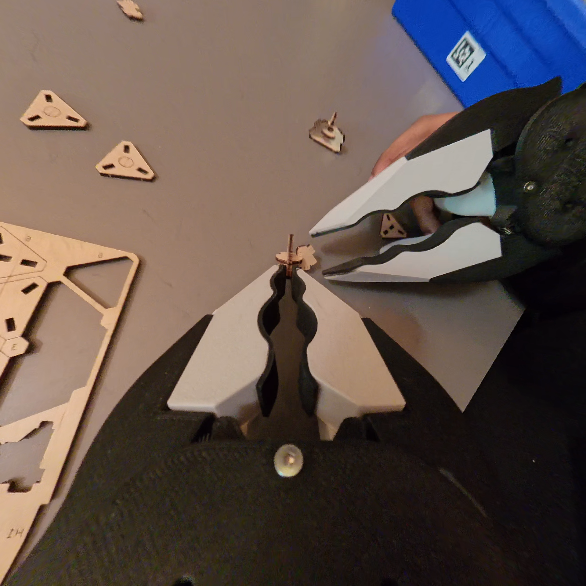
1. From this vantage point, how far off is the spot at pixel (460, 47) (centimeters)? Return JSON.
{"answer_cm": 32.2}
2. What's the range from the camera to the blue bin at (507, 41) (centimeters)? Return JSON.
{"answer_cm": 28.8}
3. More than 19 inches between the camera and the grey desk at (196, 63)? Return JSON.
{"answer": false}
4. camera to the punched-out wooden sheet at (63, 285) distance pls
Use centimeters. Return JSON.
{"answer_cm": 12.3}
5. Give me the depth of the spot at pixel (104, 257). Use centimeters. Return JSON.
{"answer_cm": 13.0}
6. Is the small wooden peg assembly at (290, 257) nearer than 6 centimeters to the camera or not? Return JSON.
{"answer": false}
